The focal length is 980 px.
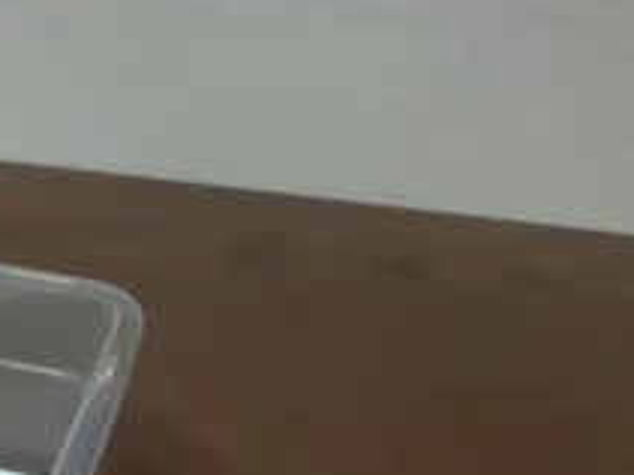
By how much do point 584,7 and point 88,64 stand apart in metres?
0.284

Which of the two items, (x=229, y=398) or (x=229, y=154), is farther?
(x=229, y=154)

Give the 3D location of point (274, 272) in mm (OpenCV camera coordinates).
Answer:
(-25, 19, 528)

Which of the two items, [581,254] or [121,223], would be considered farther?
[581,254]

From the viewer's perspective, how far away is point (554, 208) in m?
0.642

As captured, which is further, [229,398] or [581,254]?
[581,254]

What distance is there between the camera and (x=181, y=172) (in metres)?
0.612

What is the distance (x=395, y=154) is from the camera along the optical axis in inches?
24.38

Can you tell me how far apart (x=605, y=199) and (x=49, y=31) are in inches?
13.94

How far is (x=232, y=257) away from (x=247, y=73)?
11.9cm

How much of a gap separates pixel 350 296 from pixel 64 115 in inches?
8.42

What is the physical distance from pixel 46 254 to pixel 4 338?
8.50 inches

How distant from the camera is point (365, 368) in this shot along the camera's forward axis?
1.496 ft

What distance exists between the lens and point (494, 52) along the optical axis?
59.5 centimetres

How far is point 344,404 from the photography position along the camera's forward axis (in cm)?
42.8

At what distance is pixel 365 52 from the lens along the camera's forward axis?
0.589m

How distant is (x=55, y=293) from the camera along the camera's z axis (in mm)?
286

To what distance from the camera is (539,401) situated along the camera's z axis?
458 millimetres

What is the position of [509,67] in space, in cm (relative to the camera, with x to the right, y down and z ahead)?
(10.7, -9.7, 59.9)

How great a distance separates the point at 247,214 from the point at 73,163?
118 mm

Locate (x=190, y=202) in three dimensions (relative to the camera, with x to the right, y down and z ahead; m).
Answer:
(-0.078, -0.021, 0.591)

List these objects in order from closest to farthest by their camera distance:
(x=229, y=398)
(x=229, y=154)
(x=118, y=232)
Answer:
1. (x=229, y=398)
2. (x=118, y=232)
3. (x=229, y=154)

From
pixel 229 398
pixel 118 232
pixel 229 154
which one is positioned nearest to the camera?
pixel 229 398
